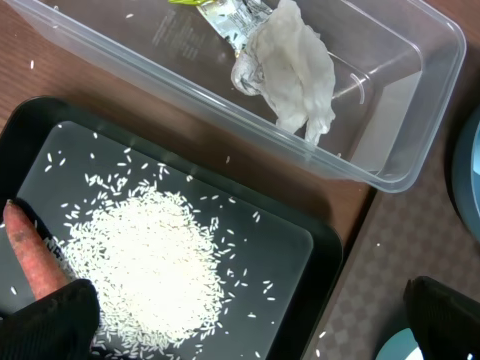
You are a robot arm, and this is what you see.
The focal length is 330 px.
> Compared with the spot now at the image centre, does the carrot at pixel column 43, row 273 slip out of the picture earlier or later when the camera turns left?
later
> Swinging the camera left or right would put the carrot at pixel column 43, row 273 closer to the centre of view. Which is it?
left
